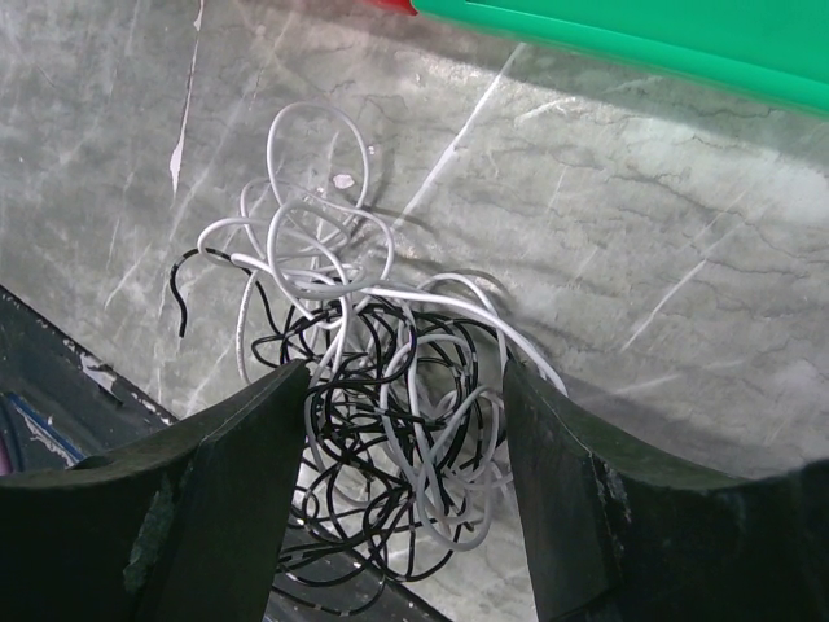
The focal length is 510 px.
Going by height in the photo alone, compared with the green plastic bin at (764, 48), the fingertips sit lower.
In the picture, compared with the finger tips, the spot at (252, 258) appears higher.
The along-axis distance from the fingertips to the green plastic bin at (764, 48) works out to 10 millimetres.
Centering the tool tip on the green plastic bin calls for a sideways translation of 64 millimetres to the right.
